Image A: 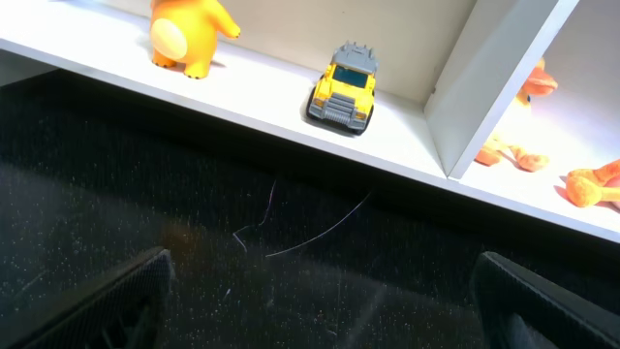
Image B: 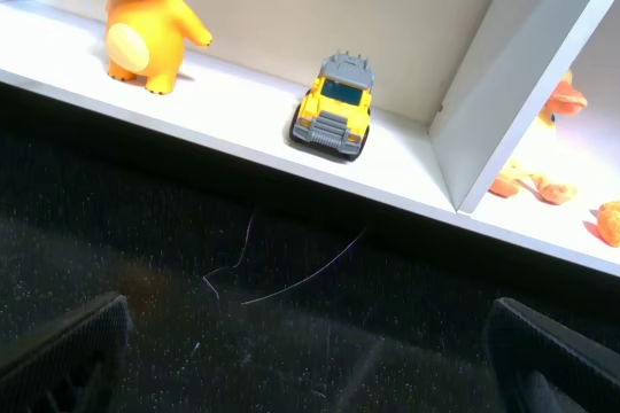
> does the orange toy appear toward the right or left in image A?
right
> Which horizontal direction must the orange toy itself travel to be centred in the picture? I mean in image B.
right
